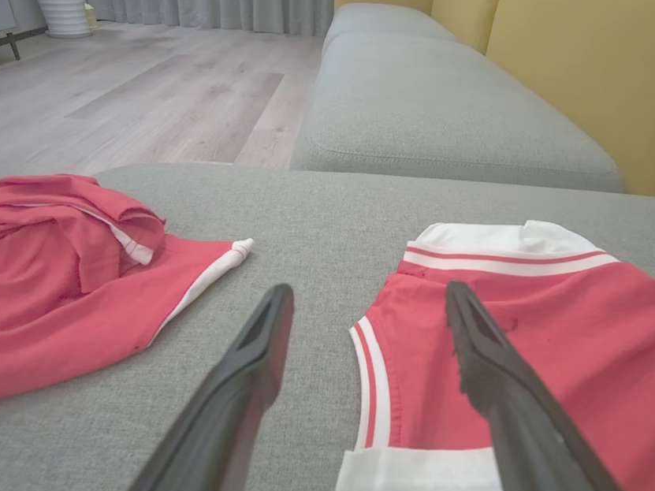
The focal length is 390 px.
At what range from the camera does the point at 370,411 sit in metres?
0.193

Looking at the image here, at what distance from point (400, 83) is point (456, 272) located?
656 mm

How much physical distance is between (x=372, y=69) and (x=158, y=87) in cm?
143.0

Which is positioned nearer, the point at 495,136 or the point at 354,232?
the point at 354,232

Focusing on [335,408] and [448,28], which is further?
[448,28]

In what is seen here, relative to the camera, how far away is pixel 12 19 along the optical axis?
2.180 metres

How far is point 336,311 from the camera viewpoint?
256mm

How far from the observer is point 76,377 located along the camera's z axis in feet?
0.720

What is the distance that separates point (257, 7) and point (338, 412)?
3.833 meters

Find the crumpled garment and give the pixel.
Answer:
(28,276)

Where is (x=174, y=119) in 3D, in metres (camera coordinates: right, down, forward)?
(-0.603, -0.501, 1.609)

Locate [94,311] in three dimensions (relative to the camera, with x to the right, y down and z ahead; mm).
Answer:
(-139, 40, 242)

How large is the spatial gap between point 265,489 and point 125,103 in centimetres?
191.7

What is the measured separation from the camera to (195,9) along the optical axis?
3.394 metres

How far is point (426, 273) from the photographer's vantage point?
26.4cm

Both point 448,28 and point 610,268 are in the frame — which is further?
point 448,28

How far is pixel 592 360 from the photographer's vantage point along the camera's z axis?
0.205m

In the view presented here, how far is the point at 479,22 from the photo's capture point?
149.6 centimetres
